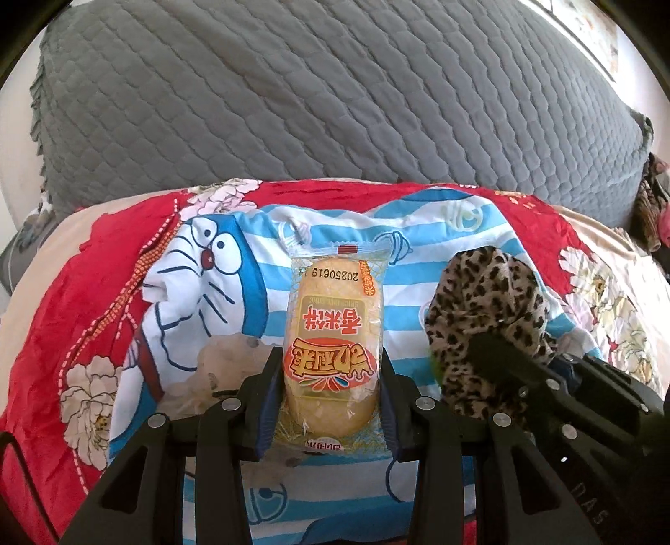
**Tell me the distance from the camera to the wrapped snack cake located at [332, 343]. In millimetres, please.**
Approximately 98 mm

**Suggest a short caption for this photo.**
Gripper holding a packaged snack

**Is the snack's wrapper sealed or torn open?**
Sealed

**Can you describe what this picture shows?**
A black gripper holds a wrapped snack in front of a blue-and-white cartoon cloth, red floral fabric and a large grey quilted cushion or headboard.

